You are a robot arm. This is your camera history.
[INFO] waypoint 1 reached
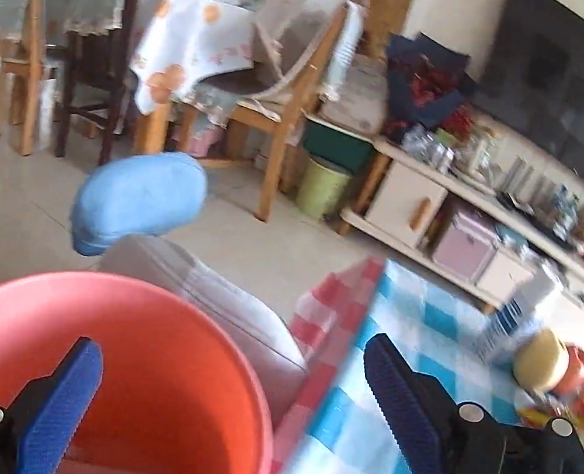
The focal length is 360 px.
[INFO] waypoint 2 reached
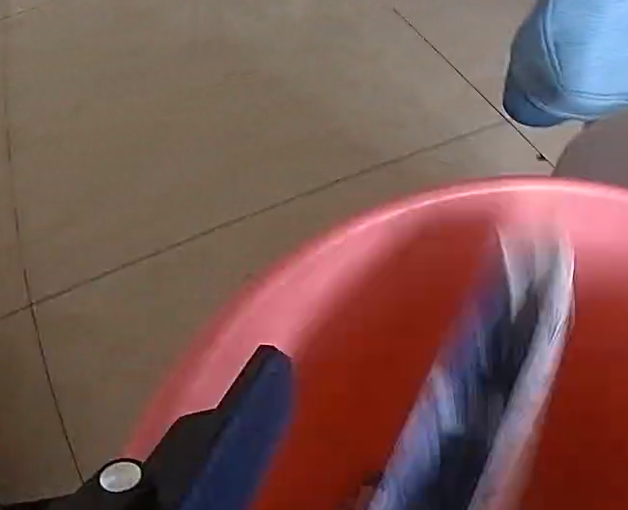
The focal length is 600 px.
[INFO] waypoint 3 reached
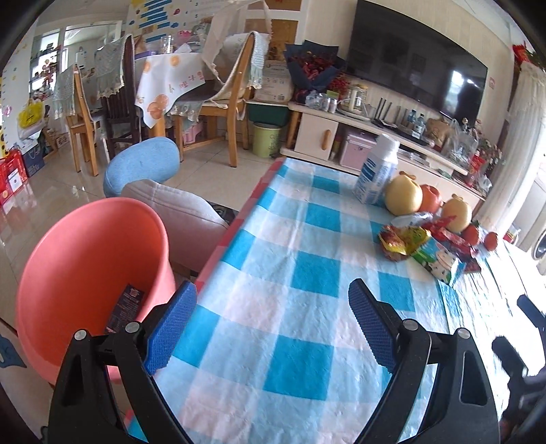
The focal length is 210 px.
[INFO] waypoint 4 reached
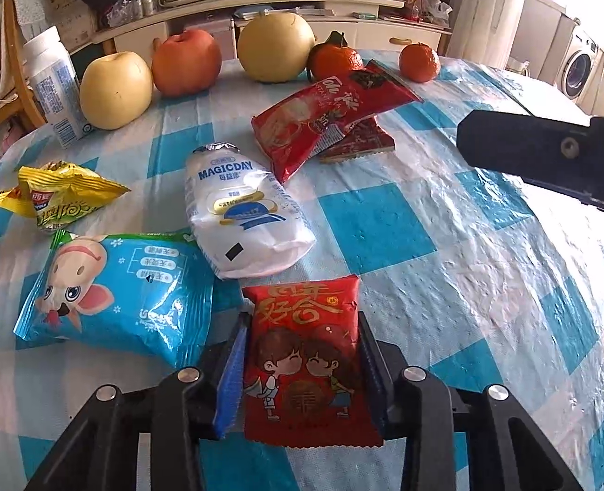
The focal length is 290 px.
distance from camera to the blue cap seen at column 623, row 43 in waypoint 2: 0.35 metres
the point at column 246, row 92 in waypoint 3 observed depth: 1.29 metres
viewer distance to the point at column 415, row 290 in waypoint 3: 0.23 metres
